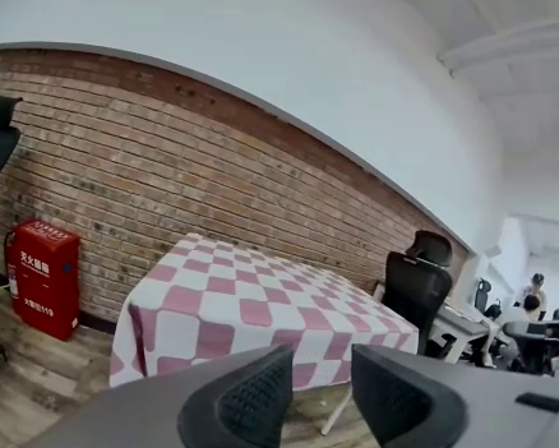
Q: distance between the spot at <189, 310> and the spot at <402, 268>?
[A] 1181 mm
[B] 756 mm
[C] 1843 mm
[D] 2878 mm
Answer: A
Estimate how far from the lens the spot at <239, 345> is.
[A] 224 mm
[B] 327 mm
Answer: B
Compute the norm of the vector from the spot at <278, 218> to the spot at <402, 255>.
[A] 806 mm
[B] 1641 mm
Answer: A
